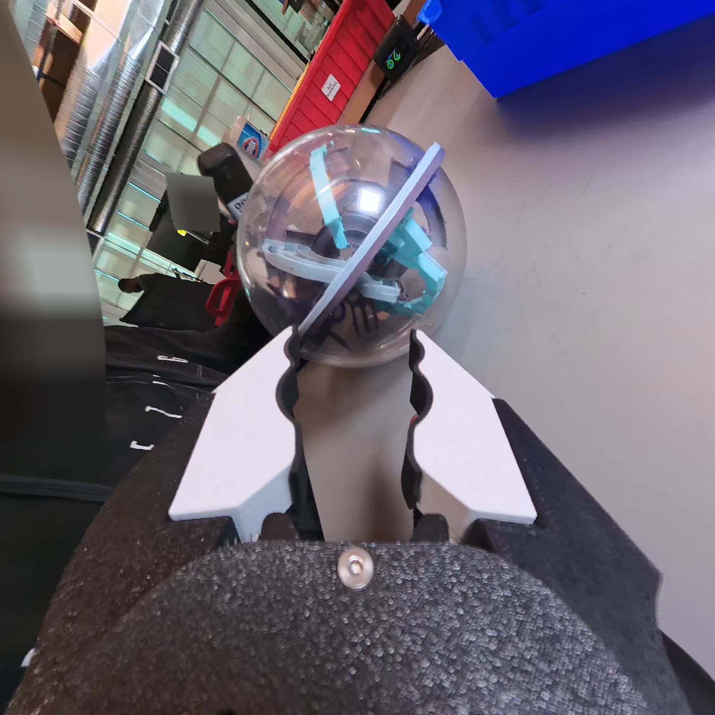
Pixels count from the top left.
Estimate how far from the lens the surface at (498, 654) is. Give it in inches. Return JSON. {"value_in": 1.6}
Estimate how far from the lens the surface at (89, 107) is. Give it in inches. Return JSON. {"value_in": 163.2}
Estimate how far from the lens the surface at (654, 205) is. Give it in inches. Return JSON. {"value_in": 6.0}
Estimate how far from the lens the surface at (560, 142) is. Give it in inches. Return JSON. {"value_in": 8.5}
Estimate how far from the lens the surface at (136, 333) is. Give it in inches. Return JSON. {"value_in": 15.5}
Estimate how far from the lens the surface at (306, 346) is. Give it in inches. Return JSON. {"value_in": 6.4}
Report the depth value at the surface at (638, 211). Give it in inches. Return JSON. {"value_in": 6.2}
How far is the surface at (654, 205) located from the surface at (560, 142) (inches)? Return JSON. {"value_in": 4.0}
